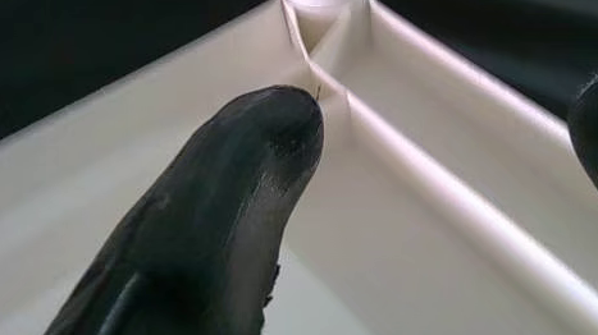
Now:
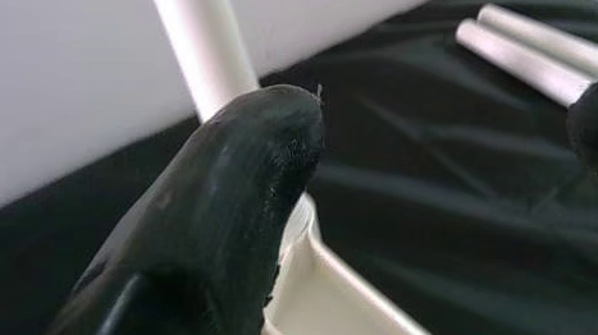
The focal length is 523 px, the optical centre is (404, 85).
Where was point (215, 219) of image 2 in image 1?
on the gripper
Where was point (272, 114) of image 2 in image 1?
on the gripper
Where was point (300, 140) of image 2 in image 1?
on the gripper
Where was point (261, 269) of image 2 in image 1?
on the gripper
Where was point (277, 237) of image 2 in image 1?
on the gripper
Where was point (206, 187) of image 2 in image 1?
on the gripper
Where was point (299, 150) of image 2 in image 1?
on the gripper
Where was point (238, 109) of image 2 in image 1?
on the gripper
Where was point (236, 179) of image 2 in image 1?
on the gripper
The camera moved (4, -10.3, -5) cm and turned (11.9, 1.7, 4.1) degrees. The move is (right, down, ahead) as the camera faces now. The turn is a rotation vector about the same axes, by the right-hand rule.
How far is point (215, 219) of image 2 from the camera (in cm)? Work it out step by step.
Same point in image 1: it moves with the camera, so can't triangulate
Depth ≈ 6.1 cm
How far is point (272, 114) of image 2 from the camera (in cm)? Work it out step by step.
Same point in image 1: it moves with the camera, so can't triangulate
Depth ≈ 8.2 cm
